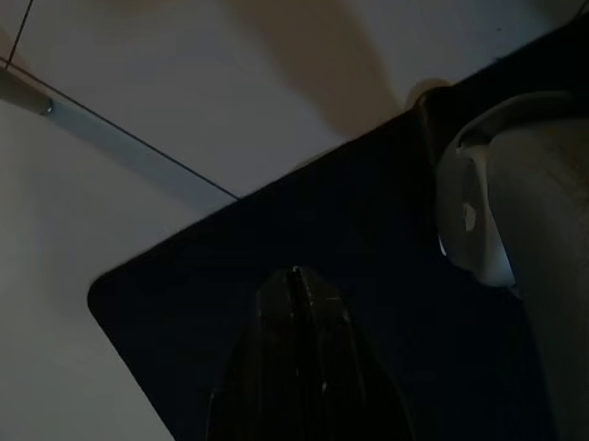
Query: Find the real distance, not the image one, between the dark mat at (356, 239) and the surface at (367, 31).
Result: 23.2 cm
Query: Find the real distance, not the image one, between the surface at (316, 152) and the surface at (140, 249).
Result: 25.3 cm
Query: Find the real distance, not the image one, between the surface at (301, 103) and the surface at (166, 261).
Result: 25.7 cm
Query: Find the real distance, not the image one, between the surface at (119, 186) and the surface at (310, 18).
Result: 30.2 cm
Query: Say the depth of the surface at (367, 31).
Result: 56.4 cm
